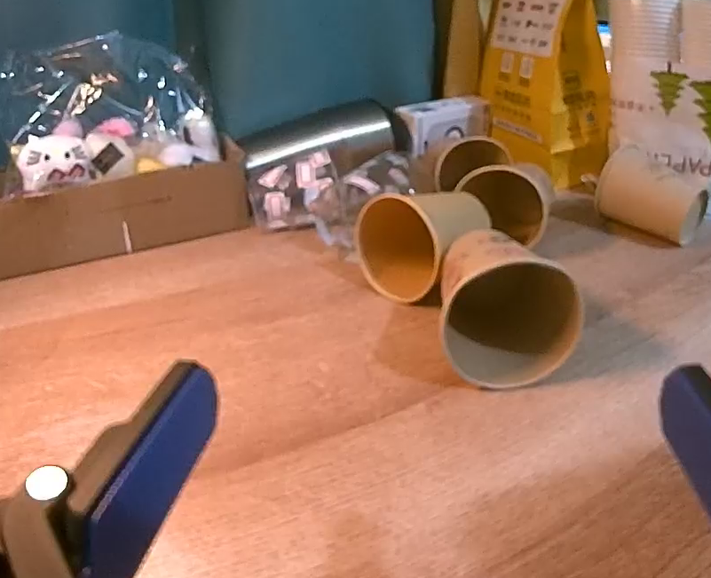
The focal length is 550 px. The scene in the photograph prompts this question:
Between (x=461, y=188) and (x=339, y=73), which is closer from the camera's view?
(x=461, y=188)

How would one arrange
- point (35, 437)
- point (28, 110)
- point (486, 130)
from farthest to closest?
point (486, 130), point (28, 110), point (35, 437)

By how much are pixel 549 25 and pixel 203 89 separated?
35.0 cm

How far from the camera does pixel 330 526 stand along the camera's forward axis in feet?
0.68

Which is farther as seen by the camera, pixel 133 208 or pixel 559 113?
pixel 559 113

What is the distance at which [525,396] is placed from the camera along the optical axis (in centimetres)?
26.8

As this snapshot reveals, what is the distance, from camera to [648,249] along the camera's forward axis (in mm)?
402

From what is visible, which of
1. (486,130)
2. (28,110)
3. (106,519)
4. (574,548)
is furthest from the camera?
(486,130)

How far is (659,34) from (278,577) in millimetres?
507

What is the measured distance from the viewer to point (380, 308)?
1.161 ft

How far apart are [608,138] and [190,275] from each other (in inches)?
16.54

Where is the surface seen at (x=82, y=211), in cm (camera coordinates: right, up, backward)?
(-22.3, 5.5, -39.9)

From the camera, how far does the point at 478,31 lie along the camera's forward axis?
561 millimetres

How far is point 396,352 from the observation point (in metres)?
0.31

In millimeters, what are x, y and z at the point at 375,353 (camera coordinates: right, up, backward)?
(11, -37, -311)

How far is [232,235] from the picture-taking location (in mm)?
469

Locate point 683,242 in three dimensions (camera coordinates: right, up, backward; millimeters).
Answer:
(273, 33, -396)

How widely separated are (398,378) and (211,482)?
0.12 metres

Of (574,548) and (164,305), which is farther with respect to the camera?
(164,305)

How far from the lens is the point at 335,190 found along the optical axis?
40.5 cm

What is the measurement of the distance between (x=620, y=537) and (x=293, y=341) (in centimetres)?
21.2

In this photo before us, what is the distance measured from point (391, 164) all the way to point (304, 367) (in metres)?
0.20

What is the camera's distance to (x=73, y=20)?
409mm
